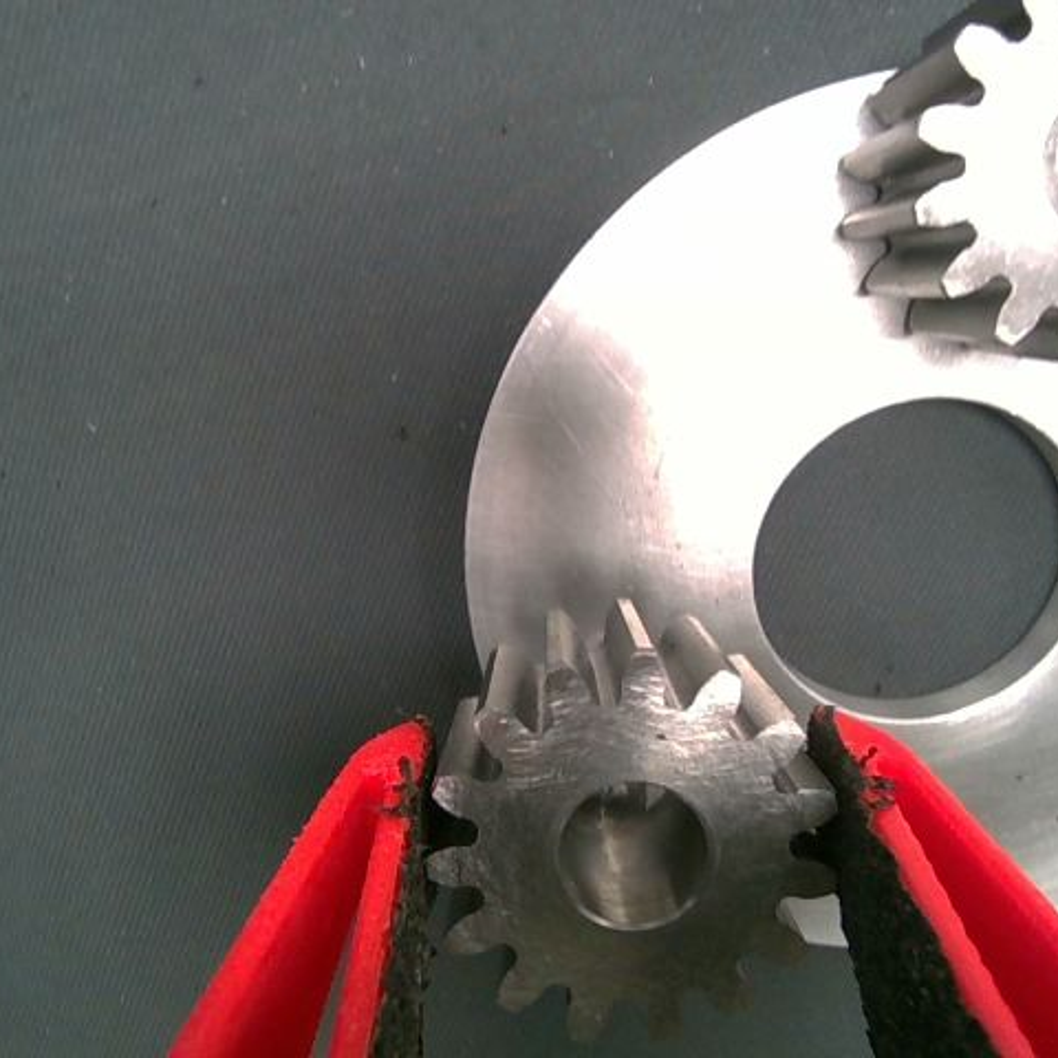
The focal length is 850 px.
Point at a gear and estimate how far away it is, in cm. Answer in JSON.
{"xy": [633, 776], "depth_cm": 8.1}
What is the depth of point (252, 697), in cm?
14.2
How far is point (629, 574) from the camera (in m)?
0.129
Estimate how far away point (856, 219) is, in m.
0.110
